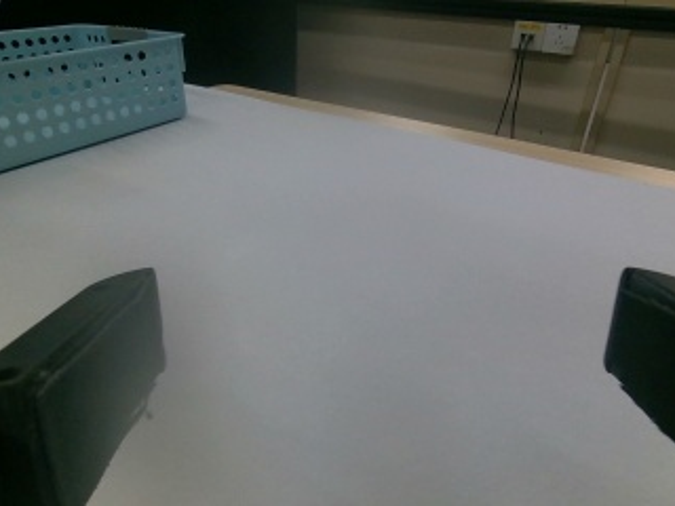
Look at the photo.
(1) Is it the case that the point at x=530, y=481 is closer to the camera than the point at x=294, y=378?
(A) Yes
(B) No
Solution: A
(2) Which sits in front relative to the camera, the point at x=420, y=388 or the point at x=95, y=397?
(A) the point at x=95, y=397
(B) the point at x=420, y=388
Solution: A
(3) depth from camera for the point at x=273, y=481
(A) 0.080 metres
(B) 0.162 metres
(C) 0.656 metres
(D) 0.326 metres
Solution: B
